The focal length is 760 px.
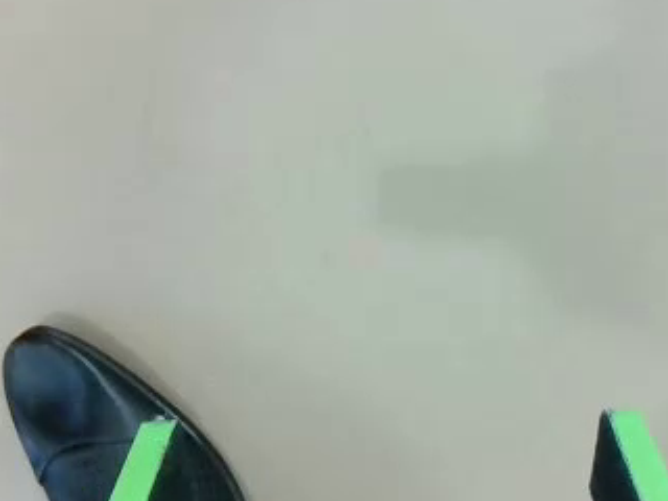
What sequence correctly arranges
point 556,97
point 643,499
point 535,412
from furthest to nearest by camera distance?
point 535,412 > point 556,97 > point 643,499

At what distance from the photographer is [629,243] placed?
1.028ft

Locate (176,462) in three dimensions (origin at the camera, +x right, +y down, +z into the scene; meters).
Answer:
(-0.029, 0.039, 0.132)

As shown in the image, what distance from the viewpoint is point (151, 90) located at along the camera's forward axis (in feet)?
1.153

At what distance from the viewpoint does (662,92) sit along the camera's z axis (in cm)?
29.8

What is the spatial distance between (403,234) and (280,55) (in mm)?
99

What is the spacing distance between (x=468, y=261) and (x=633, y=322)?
0.262ft

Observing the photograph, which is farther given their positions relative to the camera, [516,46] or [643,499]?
[516,46]

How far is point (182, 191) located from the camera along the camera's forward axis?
1.170ft

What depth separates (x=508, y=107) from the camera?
1.034ft

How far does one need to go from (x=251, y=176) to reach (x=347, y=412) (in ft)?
0.396

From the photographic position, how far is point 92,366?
0.358m

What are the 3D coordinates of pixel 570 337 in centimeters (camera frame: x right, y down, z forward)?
(10.6, 4.0, 32.7)

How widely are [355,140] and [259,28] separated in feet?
0.225

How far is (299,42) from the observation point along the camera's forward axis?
0.331 meters

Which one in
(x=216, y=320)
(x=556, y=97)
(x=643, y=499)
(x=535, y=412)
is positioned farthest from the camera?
(x=216, y=320)

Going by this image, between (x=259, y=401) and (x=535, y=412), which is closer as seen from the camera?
(x=535, y=412)

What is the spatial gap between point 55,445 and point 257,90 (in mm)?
201

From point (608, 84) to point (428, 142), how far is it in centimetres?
8.3

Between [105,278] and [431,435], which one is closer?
[431,435]

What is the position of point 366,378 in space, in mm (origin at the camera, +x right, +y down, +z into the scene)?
(15, 61, 352)

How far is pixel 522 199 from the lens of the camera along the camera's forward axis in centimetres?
32.1

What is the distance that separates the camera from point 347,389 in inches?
14.00
